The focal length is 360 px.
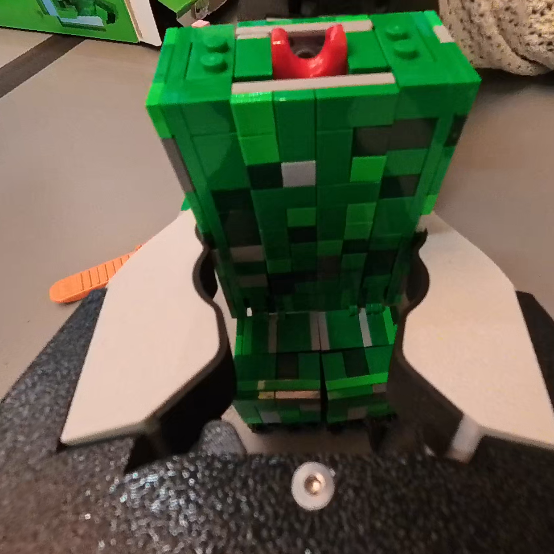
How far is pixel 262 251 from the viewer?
10.8 cm

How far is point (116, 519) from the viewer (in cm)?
5.3

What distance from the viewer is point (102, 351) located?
7.9 centimetres

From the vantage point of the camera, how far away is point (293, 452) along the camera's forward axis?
0.167 meters

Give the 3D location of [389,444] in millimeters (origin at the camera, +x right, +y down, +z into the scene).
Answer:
(50, 69, 160)

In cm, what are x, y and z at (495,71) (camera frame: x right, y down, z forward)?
(21.6, -20.3, 30.8)

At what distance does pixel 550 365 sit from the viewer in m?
0.068

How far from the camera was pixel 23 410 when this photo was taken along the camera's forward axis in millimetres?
70

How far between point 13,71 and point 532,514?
1.703 feet

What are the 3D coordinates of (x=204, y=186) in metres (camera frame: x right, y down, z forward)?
(-0.016, -0.023, 0.086)

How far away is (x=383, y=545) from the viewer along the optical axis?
0.156 ft

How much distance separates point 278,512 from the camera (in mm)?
51

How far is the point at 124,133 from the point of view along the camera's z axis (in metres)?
0.305
